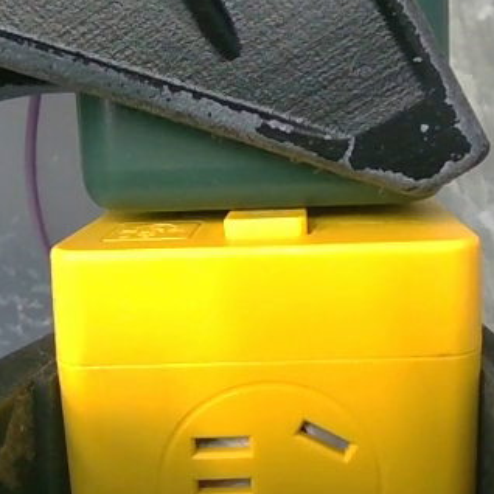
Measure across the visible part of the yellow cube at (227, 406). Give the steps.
True size ~ 5.6 cm
Endpoints: (64, 410), (475, 400)
Size in pixels = sqrt((475 - 64)**2 + (410 - 400)**2) = 411 px
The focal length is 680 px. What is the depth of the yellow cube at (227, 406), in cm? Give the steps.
Distance from the camera = focal length * true size / size in pixels = 680 * 5.6 / 411 = 9.3 cm
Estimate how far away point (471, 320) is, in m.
0.090
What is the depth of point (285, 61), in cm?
8.8
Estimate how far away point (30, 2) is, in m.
0.085
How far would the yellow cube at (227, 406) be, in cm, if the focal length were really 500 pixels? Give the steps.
Distance from the camera = focal length * true size / size in pixels = 500 * 5.6 / 411 = 6.8 cm
